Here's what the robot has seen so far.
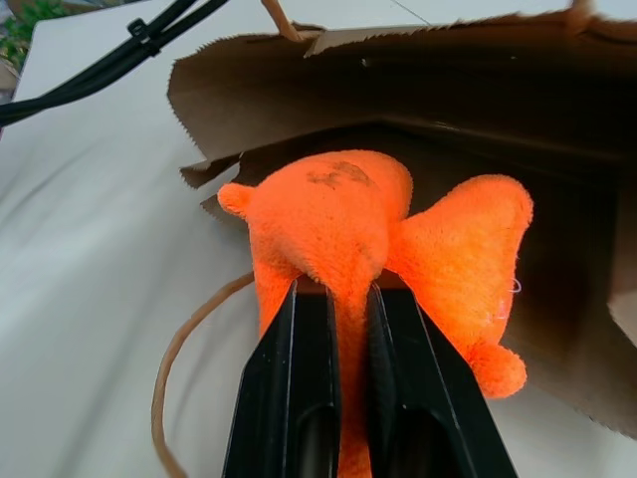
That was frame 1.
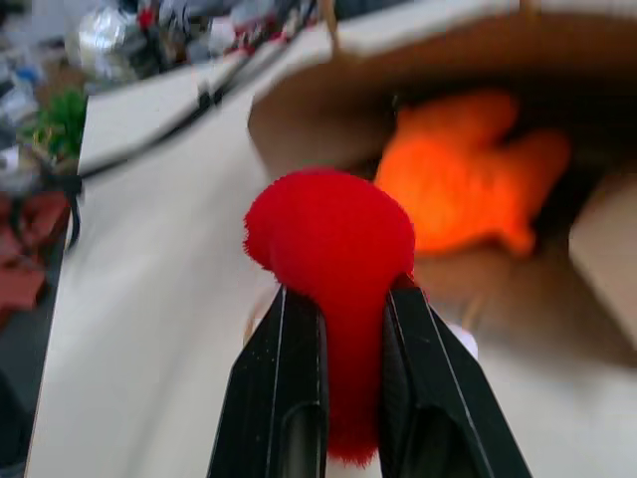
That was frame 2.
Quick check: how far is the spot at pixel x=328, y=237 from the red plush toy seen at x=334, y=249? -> 0.3 cm.
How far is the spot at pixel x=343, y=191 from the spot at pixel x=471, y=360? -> 3.9 cm.
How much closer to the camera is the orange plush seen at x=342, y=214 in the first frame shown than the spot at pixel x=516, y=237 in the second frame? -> 9.1 cm.
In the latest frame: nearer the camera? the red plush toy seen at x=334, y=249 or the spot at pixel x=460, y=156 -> The red plush toy seen at x=334, y=249.
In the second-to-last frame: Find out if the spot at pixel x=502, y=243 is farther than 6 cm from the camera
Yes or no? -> Yes.
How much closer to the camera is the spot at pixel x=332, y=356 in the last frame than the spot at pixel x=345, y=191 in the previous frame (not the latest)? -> 2.7 cm.
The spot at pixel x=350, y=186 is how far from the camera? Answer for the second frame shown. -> 8.0 cm.
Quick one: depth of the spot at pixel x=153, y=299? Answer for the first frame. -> 20.0 cm.
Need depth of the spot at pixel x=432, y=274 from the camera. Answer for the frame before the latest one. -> 9.8 cm.
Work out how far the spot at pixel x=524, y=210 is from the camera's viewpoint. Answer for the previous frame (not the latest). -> 11.5 cm.
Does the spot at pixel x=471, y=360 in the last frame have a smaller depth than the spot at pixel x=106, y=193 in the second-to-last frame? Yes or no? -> Yes.
